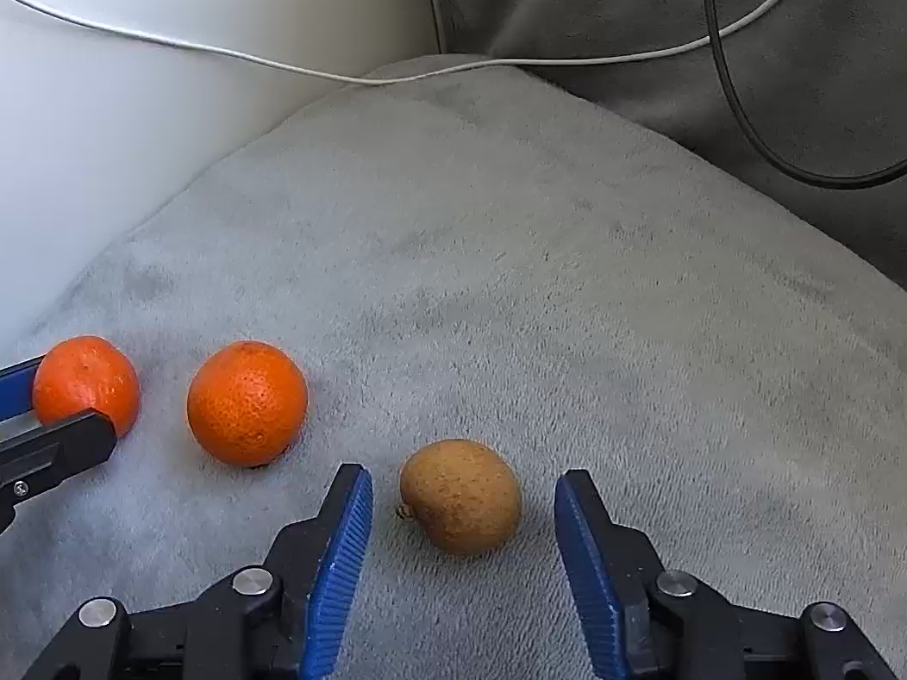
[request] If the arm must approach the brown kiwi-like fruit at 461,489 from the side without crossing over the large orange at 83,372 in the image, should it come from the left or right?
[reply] Right
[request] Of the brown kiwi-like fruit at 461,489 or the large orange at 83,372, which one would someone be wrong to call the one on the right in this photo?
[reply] The large orange
